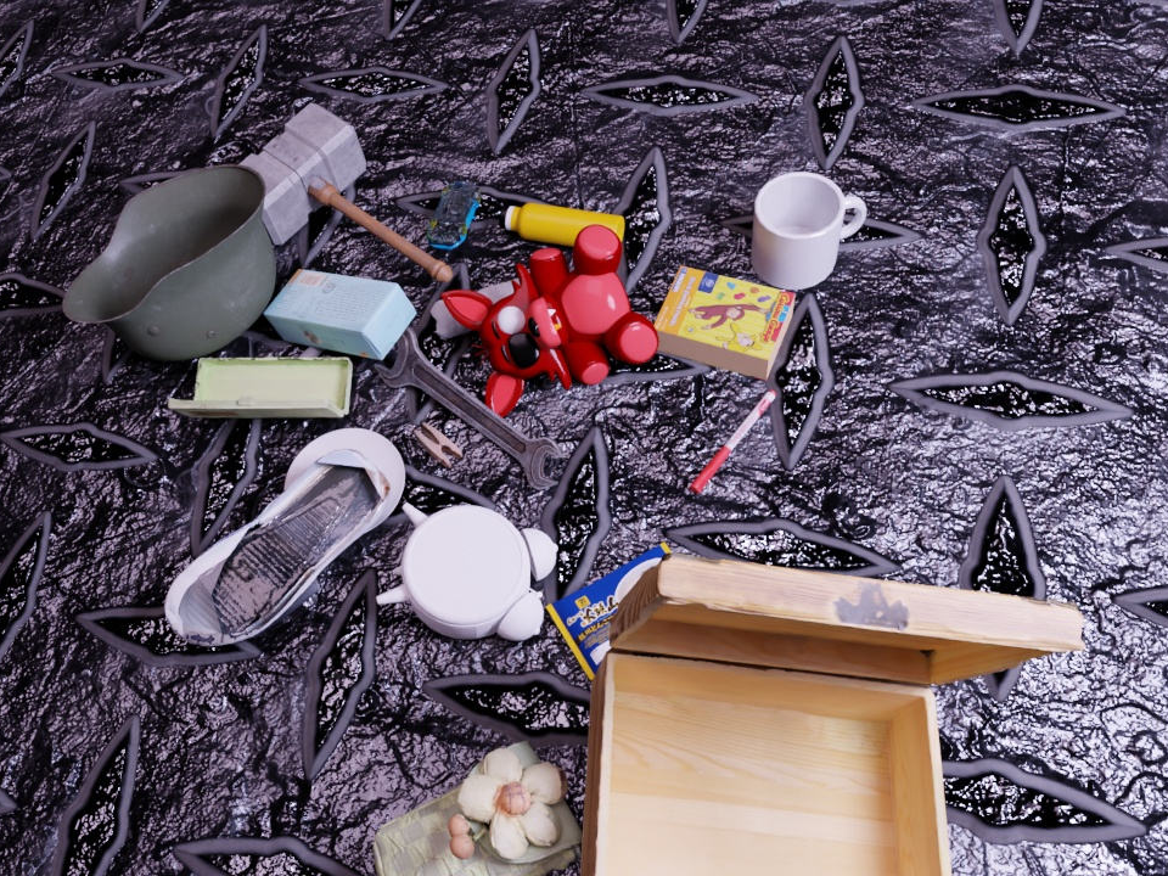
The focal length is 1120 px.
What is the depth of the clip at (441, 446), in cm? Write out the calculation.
Edges: (414, 427), (452, 465)
Real size ≈ 5.9 cm
Size in pixels = sqrt((452 - 414)^2 + (465 - 427)^2) = 54 px
Distance = focal length * real size / size in pixels = 1120 * 5.9 / 54 = 122.4 cm
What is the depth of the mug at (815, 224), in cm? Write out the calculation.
Edges: (805, 172), (805, 289)
Real size ≈ 12.8 cm
Size in pixels = 289 - 172 = 117 px
Distance = focal length * real size / size in pixels = 1120 * 12.8 / 117 = 122.5 cm
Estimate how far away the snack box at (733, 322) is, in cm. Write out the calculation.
Edges: (661, 305), (782, 337)
Real size ≈ 13.5 cm
Size in pixels = sqrt((782 - 661)^2 + (337 - 305)^2) = 125 px
Distance = focal length * real size / size in pixels = 1120 * 13.5 / 125 = 121.0 cm
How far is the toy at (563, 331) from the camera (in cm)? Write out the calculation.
Edges: (449, 315), (621, 241)
Real size ≈ 20.1 cm
Size in pixels = sqrt((621 - 449)^2 + (315 - 241)^2) = 187 px
Distance = focal length * real size / size in pixels = 1120 * 20.1 / 187 = 120.4 cm
